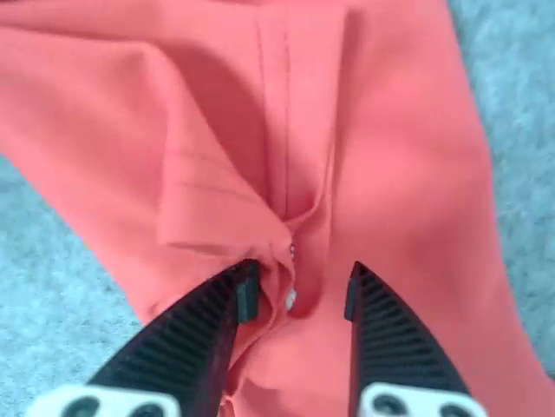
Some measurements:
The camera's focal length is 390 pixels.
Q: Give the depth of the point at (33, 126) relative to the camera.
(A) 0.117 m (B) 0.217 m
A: A
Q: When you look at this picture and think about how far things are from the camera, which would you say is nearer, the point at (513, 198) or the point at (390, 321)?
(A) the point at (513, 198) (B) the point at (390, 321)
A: B
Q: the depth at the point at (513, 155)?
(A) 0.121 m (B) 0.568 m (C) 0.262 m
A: A
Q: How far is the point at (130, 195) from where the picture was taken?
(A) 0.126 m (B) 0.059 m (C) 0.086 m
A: A
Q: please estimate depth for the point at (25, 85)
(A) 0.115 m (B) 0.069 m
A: A
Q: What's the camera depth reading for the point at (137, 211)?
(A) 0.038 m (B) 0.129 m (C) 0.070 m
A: B
